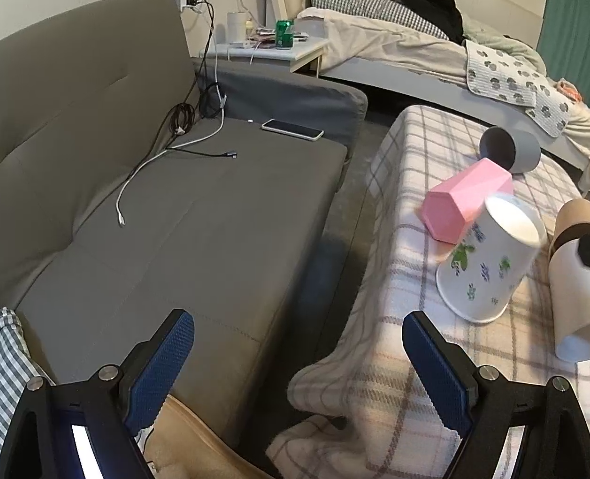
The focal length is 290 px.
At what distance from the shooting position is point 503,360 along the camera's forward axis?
16.6cm

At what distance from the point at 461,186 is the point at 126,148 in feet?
2.190

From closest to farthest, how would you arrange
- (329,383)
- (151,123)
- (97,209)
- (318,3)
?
1. (329,383)
2. (97,209)
3. (151,123)
4. (318,3)

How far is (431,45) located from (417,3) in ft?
1.147

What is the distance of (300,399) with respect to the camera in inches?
10.73

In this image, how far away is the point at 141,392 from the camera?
65mm

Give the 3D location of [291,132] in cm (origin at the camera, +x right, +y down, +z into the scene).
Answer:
(-1.1, -29.0, 74.6)

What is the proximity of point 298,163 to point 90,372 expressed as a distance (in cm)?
59.6

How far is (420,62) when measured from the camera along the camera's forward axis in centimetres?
111.4

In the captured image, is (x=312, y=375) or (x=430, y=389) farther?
(x=312, y=375)

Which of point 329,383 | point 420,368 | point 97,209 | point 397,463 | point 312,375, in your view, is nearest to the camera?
point 420,368

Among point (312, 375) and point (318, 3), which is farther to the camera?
point (318, 3)

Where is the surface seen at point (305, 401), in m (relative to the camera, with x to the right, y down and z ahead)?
(0.010, 0.163, 0.259)

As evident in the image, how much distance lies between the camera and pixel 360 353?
0.202 meters

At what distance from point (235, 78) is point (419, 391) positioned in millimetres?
847

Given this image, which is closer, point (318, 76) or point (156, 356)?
point (156, 356)

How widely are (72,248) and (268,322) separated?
42.7 cm

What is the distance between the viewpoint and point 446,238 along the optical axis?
0.236m

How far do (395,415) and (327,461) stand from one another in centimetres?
7.1

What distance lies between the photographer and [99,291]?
0.408 m

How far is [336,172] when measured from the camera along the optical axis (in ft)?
2.199

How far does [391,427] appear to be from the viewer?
0.142 meters

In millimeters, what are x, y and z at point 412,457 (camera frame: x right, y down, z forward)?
(70, 132, 127)
